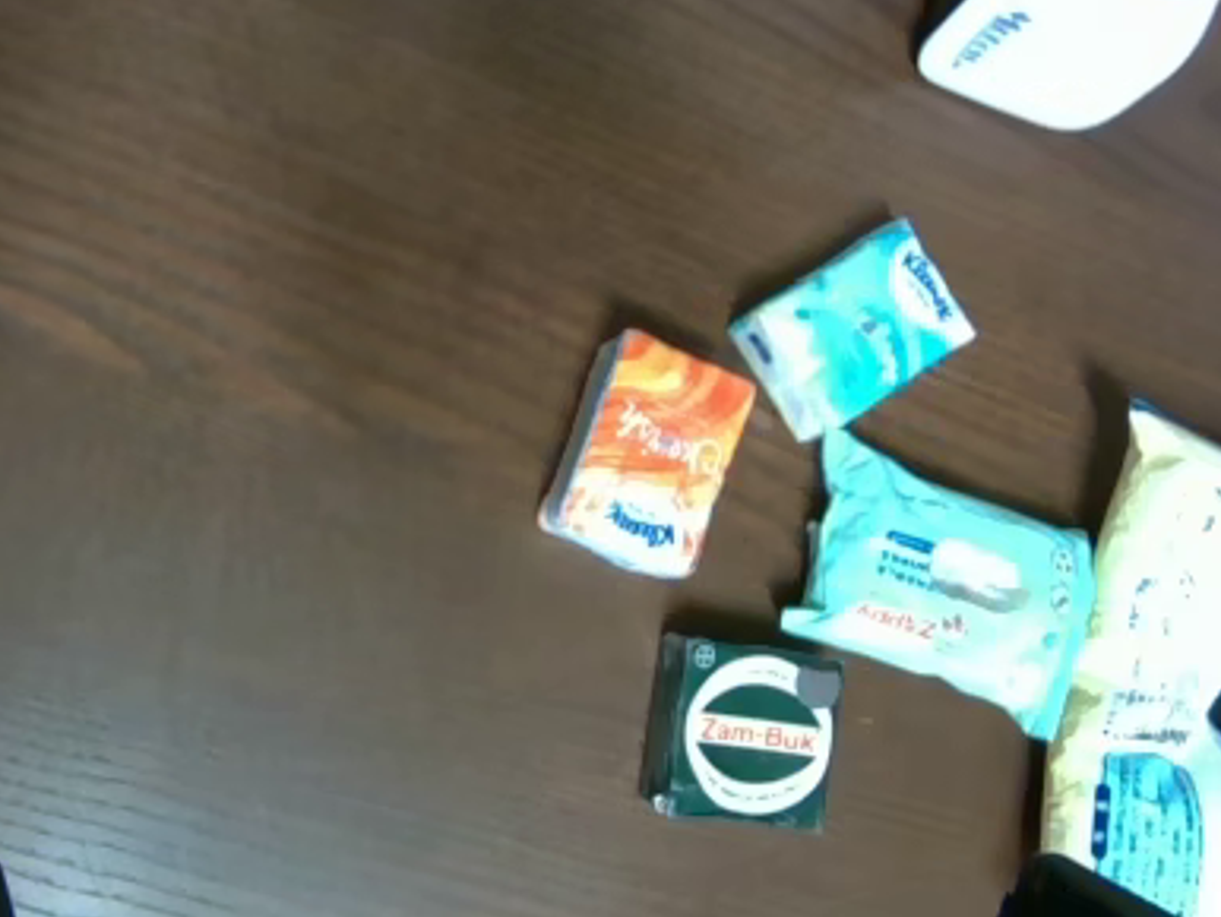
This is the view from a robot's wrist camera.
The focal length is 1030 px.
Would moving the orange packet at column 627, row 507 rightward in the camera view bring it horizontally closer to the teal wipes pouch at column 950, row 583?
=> Yes.
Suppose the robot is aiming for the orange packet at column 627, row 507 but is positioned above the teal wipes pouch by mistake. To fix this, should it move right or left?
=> Left.
